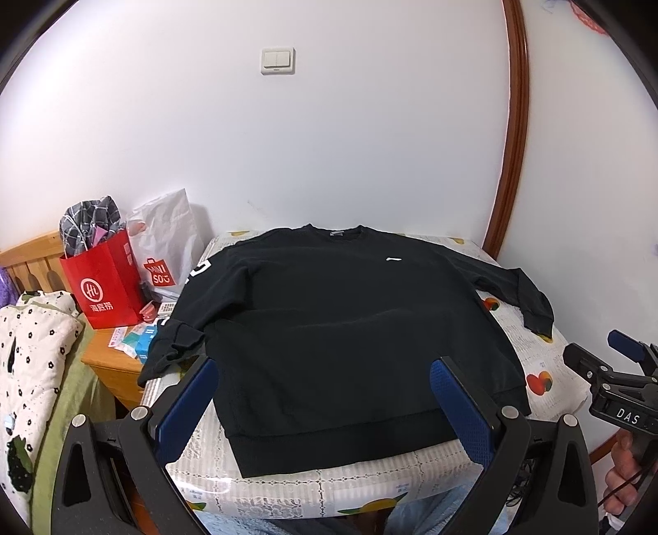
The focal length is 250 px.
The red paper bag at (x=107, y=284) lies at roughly 51.0 cm from the camera.
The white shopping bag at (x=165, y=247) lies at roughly 58.6 cm from the camera.
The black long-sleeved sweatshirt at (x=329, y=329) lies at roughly 41.6 cm from the camera.
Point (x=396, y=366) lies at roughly 35.5 cm from the camera.
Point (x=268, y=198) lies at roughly 69.3 cm from the camera.
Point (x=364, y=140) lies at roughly 62.6 cm from the camera.
